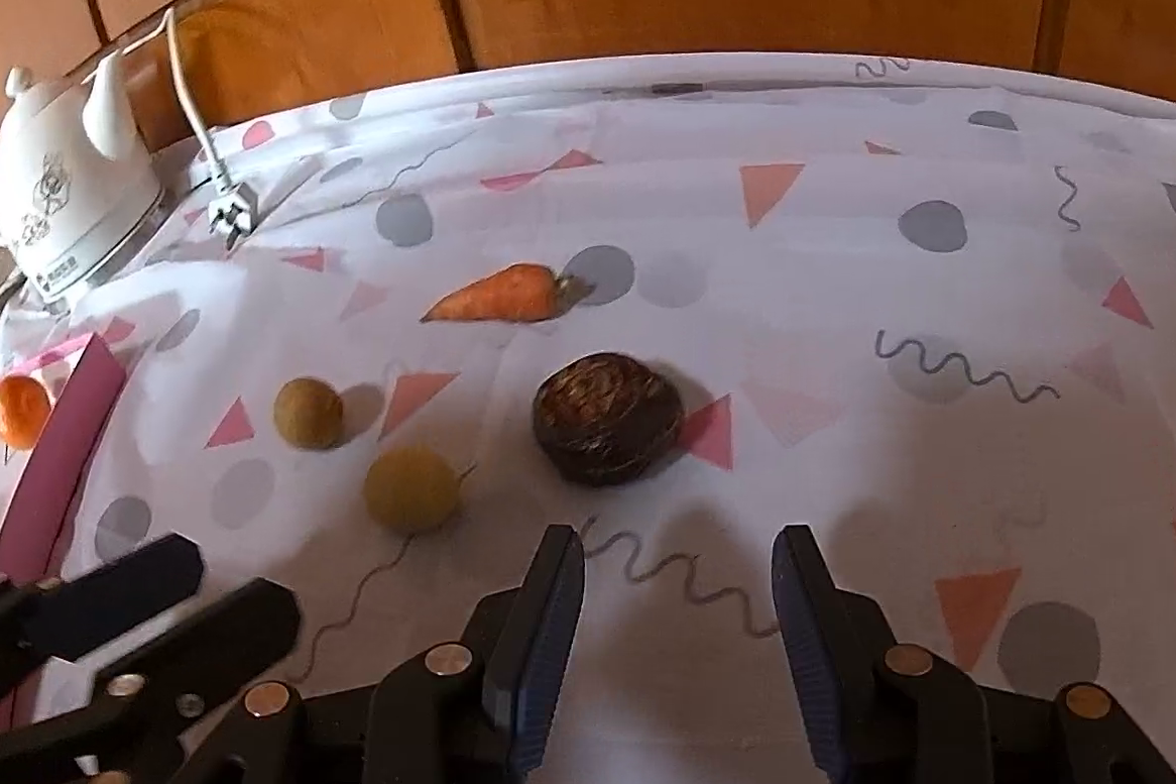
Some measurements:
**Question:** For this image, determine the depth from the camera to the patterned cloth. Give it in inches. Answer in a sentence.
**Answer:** In this image, the depth of the patterned cloth is roughly 7.2 inches.

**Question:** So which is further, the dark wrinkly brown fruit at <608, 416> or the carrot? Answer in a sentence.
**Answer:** Comparing how far the dark wrinkly brown fruit at <608, 416> and the carrot are from the camera, the farther is the carrot.

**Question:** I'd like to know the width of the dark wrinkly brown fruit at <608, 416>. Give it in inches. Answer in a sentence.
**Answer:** The span of the dark wrinkly brown fruit at <608, 416> from edge to edge is 1.6 inches.

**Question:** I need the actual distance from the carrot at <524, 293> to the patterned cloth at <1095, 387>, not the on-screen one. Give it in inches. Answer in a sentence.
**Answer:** Measured in 3D, the distance from the carrot at <524, 293> to the patterned cloth at <1095, 387> is 8.2 inches.

